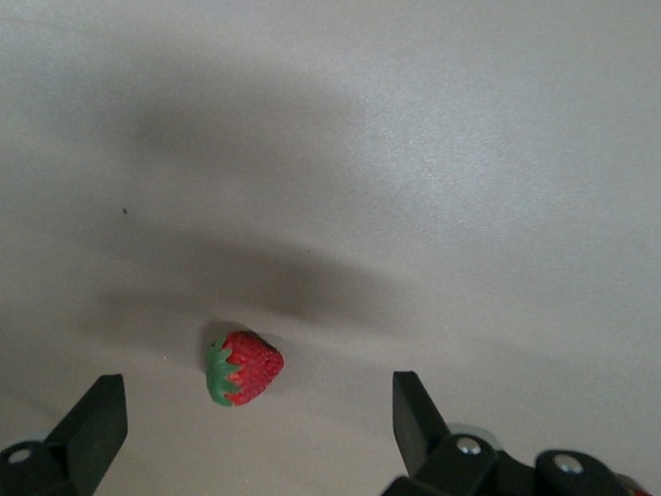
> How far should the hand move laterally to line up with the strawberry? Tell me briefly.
Probably 9 mm to the left.
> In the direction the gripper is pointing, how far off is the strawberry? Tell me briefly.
About 31 mm, forward only.
